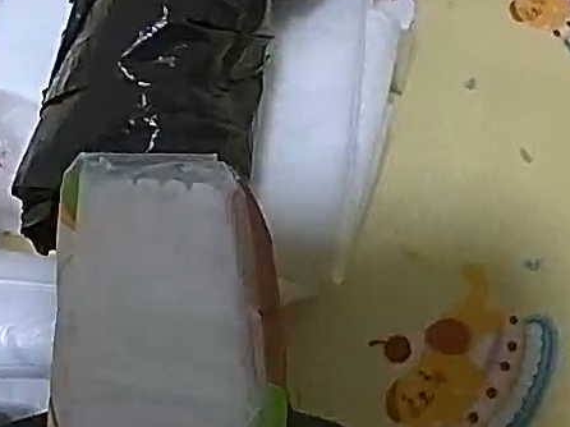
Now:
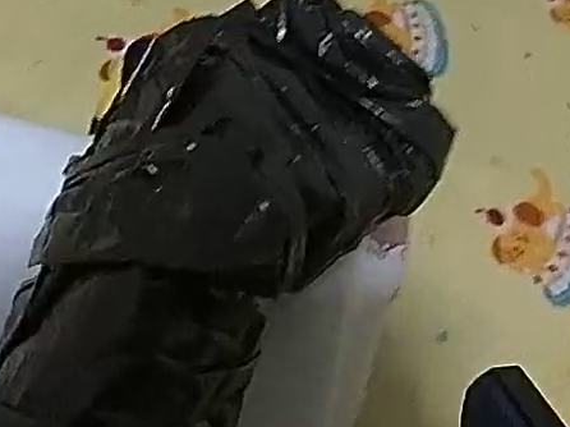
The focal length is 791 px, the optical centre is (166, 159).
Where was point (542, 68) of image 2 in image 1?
out of view
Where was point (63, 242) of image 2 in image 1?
out of view
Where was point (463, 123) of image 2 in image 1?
out of view
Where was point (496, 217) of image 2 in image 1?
out of view
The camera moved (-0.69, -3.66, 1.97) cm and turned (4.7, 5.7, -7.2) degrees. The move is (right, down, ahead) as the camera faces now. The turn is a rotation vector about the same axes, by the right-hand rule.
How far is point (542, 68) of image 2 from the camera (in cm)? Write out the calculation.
Same point in image 1: out of view, so can't triangulate
Estimated depth ≈ 23.9 cm
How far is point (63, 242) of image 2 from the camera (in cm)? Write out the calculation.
Same point in image 1: out of view, so can't triangulate
Estimated depth ≈ 11.2 cm
